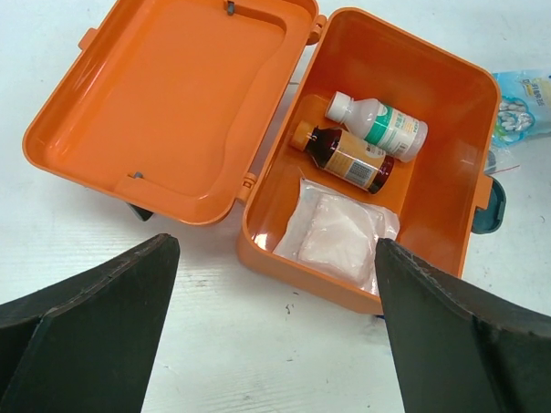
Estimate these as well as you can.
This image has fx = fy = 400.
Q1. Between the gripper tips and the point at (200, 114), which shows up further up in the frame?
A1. The point at (200, 114).

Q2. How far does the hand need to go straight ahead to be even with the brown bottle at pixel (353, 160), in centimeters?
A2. 18.3 centimeters.

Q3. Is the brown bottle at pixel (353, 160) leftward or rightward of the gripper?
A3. Right.

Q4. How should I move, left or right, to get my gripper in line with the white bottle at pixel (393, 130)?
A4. Right.

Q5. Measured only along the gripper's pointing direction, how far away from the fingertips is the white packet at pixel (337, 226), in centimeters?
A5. 13.7 centimeters.

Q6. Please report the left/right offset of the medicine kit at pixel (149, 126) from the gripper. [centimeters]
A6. Left: 10.4 centimeters.

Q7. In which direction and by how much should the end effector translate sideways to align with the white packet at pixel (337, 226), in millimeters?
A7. Right: 50 millimeters.

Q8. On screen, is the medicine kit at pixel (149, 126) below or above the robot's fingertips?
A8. Above.

